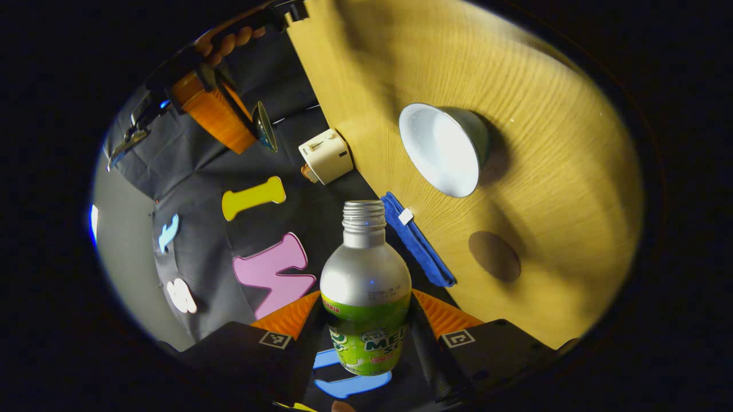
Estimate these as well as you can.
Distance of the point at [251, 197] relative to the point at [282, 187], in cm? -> 18.8
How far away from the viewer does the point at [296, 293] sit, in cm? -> 51.7
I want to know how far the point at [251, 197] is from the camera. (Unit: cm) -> 79.6
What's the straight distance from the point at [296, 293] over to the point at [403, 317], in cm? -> 54.7
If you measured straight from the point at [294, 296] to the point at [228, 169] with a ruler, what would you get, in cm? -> 97.6
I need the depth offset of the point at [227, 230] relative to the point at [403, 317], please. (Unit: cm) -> 57.8
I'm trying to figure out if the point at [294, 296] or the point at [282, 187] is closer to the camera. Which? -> point at [294, 296]
